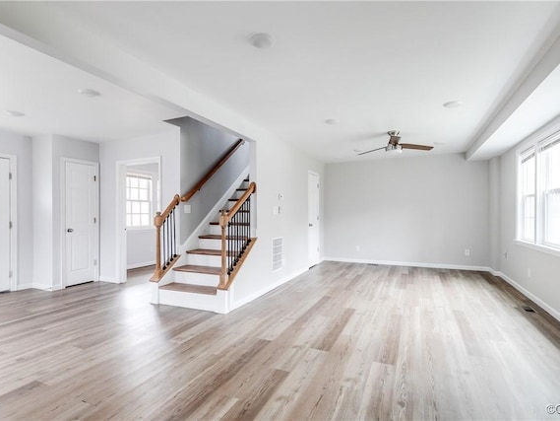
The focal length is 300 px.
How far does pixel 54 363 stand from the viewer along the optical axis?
100 inches

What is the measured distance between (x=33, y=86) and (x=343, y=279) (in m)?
5.06

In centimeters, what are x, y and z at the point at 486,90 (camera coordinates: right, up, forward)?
(212, 123, 296)

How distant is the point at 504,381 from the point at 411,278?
3442 mm

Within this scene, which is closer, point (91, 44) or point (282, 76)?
point (91, 44)

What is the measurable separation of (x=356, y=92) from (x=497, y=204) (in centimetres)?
437

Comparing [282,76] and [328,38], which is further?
[282,76]

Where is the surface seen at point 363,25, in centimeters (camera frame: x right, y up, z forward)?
(56, 124, 197)

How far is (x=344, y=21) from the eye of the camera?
194 cm

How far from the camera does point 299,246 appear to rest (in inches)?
232

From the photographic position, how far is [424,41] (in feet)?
7.03

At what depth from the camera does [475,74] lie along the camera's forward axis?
2635 mm

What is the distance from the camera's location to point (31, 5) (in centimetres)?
184

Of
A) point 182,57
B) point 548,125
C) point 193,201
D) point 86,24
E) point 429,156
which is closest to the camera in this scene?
point 86,24

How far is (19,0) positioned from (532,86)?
3807 mm

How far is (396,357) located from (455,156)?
207 inches

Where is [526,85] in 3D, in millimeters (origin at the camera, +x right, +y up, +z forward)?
(2306, 1169, 2687)

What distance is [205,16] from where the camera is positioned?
193 centimetres

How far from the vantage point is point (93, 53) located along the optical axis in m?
2.15

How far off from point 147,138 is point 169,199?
1.20m

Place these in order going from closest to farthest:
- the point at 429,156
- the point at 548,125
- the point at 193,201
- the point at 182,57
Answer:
the point at 182,57
the point at 548,125
the point at 193,201
the point at 429,156

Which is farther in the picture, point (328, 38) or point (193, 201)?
point (193, 201)

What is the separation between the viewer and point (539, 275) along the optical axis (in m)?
3.80
